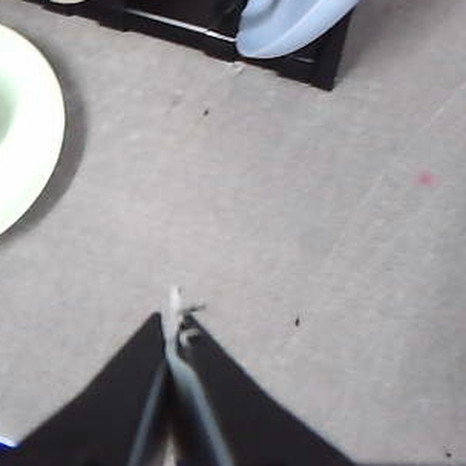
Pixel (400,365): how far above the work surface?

0 cm.

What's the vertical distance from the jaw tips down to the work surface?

31 cm.

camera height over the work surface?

44 cm.

